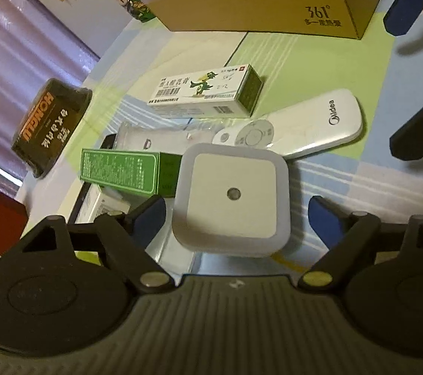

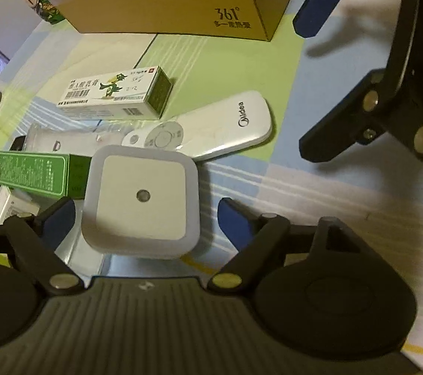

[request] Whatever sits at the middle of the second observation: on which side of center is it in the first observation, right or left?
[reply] right
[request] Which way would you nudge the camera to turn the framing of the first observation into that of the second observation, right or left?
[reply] right
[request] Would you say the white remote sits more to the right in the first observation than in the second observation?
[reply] yes
